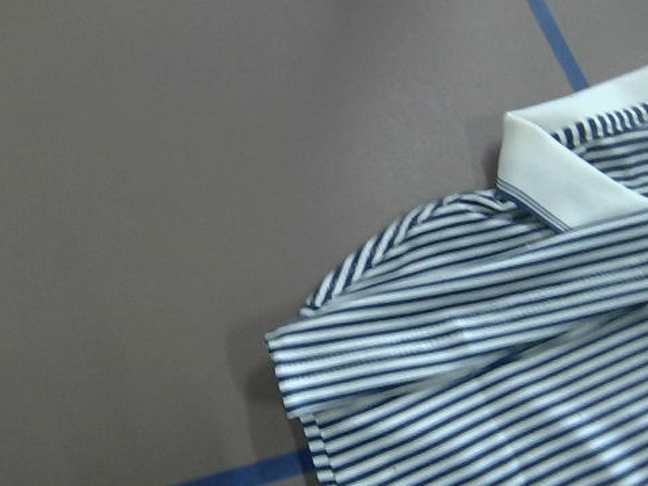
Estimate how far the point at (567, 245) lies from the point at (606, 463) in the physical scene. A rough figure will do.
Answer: 10 centimetres
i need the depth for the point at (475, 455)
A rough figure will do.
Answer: 27 centimetres
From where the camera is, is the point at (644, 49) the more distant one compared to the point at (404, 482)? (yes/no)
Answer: yes
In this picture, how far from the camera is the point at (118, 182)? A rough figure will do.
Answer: 31 centimetres
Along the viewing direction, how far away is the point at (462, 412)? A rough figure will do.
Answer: 27 centimetres
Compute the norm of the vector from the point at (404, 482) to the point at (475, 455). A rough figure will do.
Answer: 3 centimetres
